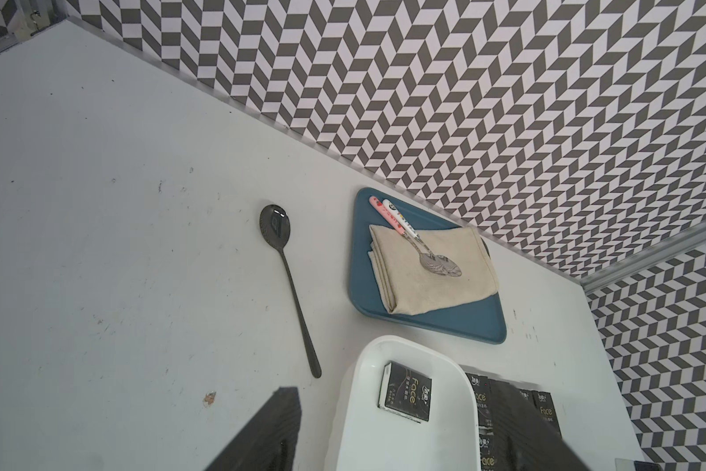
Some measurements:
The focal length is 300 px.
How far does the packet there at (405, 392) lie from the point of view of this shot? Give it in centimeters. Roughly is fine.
36
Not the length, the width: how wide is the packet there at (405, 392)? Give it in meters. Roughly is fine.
0.07
